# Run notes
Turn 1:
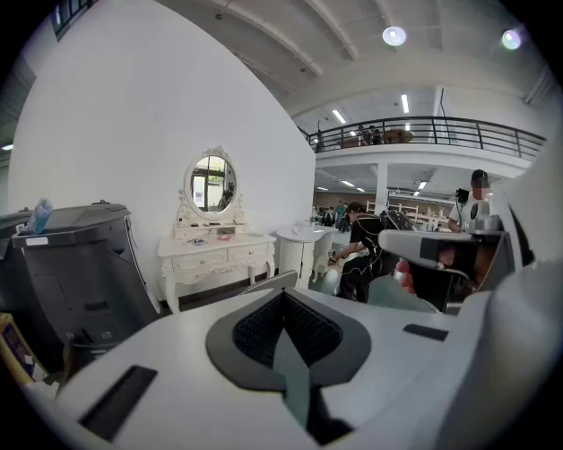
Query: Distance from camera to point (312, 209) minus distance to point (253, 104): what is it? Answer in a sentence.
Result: Point (312, 209) is farther by 1.22 m.
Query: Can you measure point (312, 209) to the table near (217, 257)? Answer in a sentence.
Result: I get 1.93 m.
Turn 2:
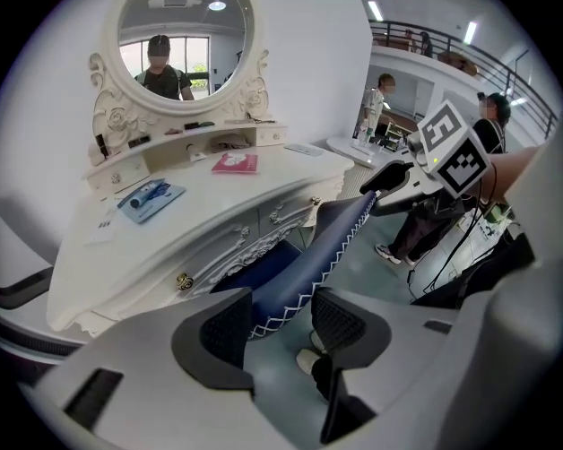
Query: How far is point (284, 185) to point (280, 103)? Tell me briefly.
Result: Just about 0.56 m.
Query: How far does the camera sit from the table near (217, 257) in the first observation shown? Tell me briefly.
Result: 0.94 m.
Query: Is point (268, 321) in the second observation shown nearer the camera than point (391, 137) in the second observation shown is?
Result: Yes
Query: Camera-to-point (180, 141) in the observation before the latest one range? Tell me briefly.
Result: 0.87 m or so.
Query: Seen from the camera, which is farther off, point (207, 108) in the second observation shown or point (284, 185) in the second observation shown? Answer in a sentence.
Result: Point (207, 108) in the second observation shown is farther.
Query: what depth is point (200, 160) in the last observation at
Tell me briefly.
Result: About 0.35 m from the camera.
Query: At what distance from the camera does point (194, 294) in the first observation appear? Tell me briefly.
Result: Somewhere near 1.21 m.
